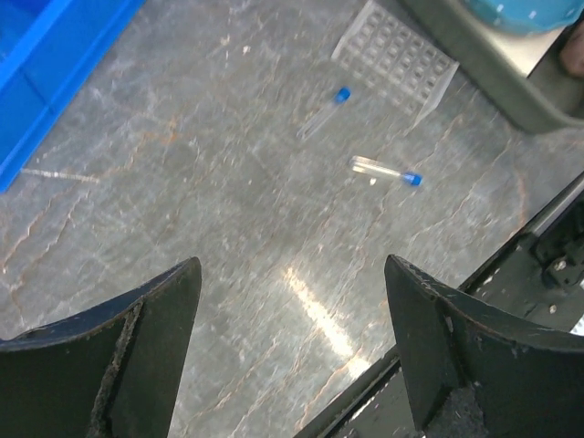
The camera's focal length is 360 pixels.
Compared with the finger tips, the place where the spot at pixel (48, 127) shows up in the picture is higher.
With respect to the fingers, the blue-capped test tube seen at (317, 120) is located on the right.
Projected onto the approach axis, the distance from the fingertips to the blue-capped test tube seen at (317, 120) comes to 25.6cm.
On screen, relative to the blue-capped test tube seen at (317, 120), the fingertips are lower.
